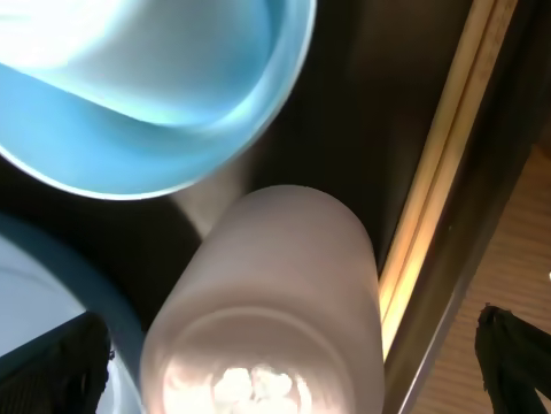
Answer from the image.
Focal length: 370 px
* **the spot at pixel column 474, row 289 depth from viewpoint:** 156 mm.
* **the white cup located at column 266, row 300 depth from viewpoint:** 80 mm.
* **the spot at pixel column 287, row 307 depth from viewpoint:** 80 mm.
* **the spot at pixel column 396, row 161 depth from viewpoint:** 150 mm.
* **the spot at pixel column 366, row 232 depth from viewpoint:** 153 mm.
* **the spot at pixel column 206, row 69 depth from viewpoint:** 103 mm.
